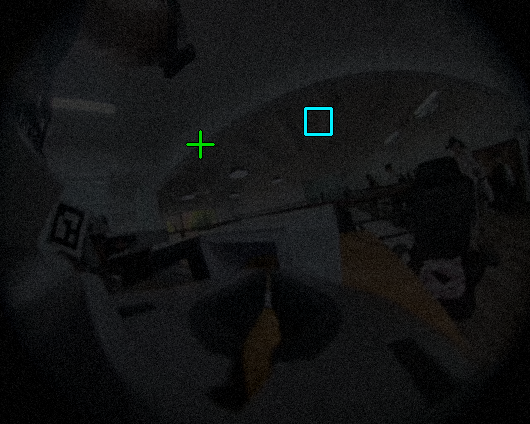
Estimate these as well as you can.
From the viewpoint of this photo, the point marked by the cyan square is 354 centimeters away.
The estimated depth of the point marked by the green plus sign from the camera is 156 centimeters.
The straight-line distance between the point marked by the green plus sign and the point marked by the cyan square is 383 centimeters.
